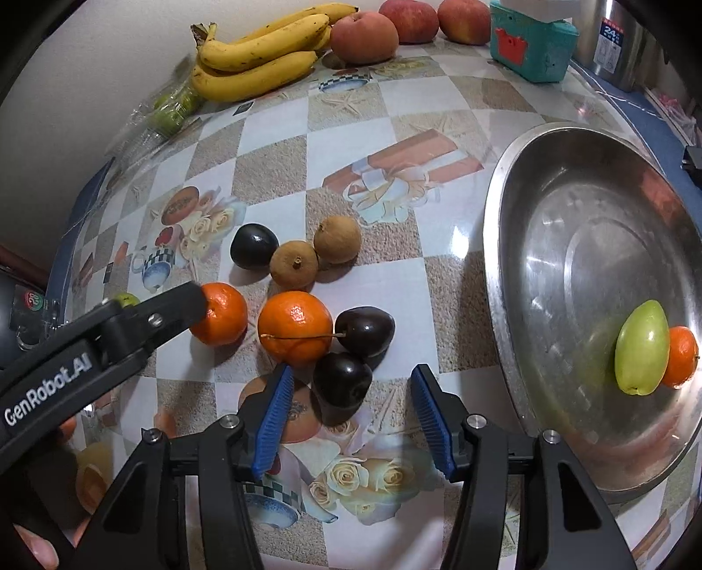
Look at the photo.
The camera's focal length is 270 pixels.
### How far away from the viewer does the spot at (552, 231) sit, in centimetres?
Roughly 12.4 centimetres.

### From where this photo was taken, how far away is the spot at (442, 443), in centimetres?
I'd estimate 6.7 centimetres.

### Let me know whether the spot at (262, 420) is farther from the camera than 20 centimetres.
Nope

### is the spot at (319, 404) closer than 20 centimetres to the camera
Yep

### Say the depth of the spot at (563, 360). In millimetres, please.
Approximately 107 millimetres.

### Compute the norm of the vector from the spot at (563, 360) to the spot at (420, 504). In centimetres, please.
About 10.6 centimetres apart.

